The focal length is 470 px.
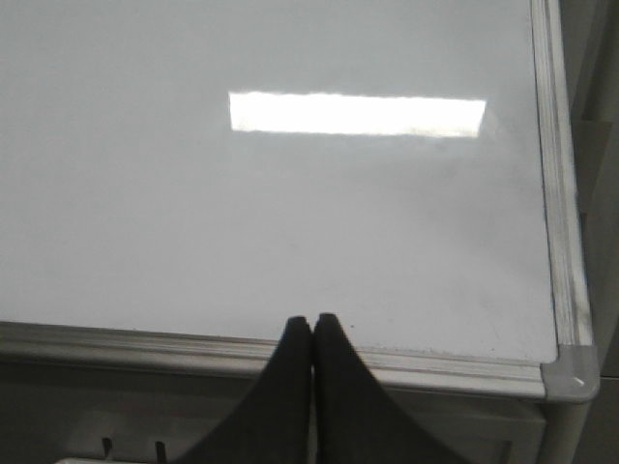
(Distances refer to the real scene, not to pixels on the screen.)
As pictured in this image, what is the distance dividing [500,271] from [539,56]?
15.1cm

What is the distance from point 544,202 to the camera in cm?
29.8

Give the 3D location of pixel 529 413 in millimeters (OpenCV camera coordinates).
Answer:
(127, 112, 281)

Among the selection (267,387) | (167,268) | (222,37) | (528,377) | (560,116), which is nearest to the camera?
(267,387)

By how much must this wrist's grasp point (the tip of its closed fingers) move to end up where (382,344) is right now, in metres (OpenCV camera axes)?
(0.039, 0.039, 0.157)

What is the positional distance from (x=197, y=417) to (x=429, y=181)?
0.226 m

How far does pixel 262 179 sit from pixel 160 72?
0.106 meters

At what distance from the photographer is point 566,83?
1.027 feet

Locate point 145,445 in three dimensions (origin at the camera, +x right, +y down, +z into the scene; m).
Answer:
(-0.128, 0.171, 0.365)

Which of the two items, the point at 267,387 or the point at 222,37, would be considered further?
the point at 222,37

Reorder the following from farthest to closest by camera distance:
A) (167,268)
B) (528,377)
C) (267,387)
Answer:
(167,268) → (528,377) → (267,387)

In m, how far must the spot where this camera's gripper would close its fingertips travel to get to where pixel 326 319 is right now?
0.011

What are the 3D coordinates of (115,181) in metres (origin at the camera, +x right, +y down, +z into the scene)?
(-0.126, -0.026, 0.303)

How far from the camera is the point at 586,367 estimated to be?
0.863 feet

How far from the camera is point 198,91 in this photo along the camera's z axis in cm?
32.1

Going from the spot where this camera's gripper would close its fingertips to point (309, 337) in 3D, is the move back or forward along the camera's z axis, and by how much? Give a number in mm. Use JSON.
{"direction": "back", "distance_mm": 18}

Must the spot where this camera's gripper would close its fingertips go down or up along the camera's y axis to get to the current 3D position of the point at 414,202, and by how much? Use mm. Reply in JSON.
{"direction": "up", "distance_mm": 44}

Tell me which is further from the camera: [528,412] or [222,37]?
[222,37]

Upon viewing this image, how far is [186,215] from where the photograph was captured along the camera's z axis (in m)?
0.297

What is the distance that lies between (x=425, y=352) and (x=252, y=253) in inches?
4.58

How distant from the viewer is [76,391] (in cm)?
31.8

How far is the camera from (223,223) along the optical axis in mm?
295

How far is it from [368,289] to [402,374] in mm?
51

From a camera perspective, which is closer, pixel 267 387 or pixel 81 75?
pixel 267 387

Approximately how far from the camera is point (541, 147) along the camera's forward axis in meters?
0.308

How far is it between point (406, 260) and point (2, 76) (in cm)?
29.7

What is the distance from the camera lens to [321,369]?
0.284ft
